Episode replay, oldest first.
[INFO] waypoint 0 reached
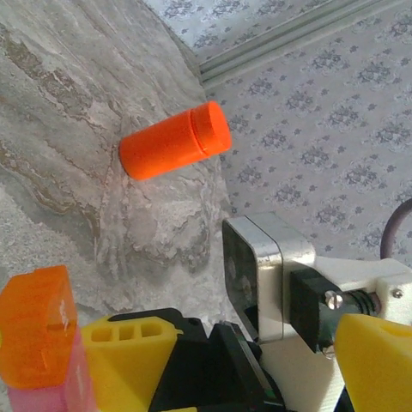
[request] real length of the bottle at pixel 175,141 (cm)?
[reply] about 11.7 centimetres
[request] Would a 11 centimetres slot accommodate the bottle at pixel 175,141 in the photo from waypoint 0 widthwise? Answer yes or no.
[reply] yes
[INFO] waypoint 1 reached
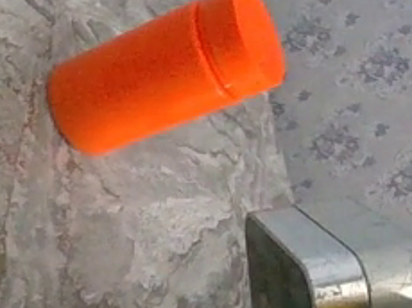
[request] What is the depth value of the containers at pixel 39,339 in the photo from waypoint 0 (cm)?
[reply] about 10.6 centimetres
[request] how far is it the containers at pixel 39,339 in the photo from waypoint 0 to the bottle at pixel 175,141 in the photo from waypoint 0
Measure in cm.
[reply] about 25.5 centimetres
